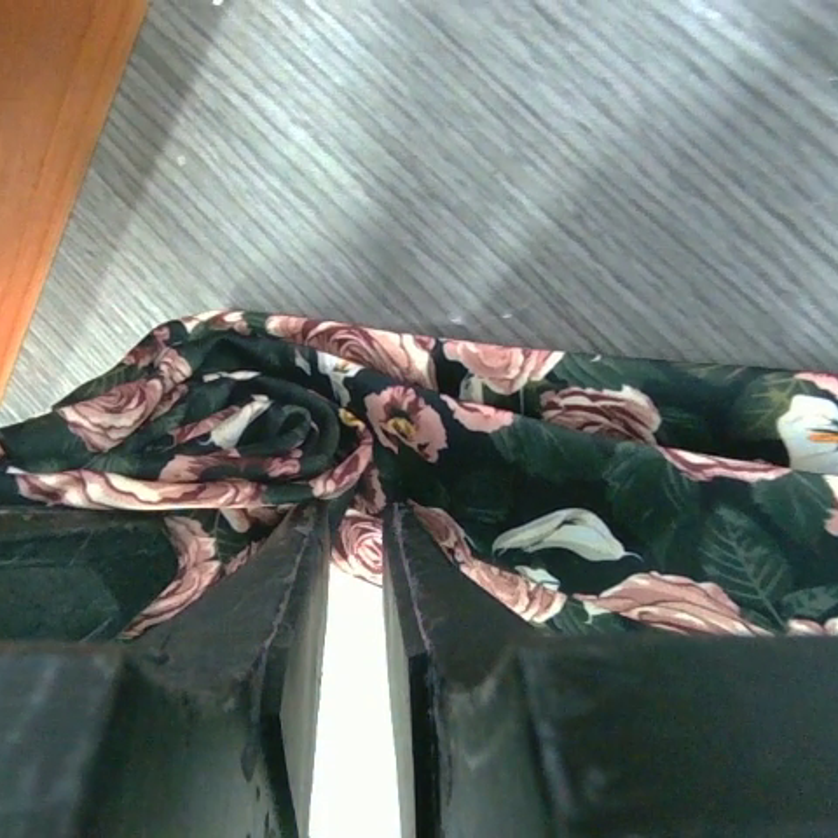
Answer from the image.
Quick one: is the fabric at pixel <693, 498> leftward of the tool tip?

no

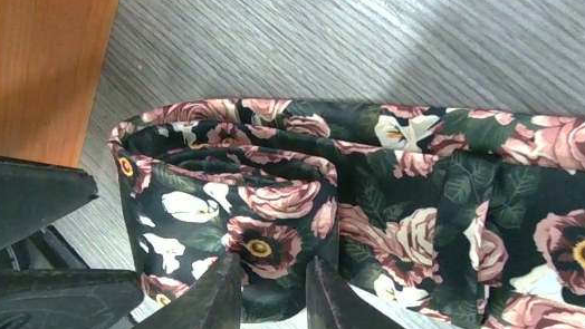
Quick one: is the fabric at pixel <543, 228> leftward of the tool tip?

no

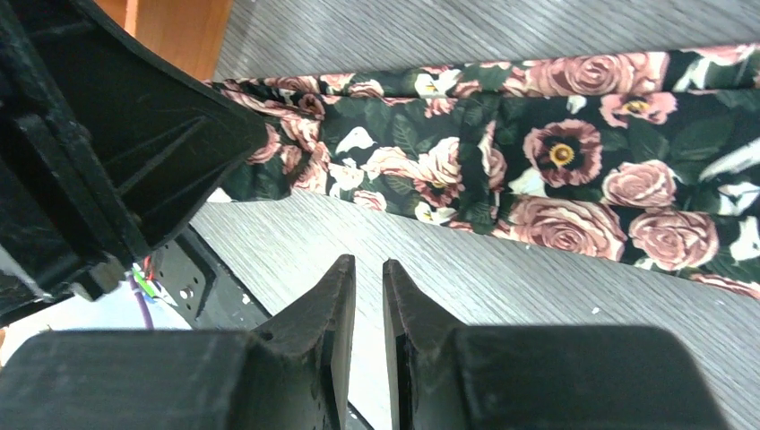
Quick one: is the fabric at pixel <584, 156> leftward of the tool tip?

no

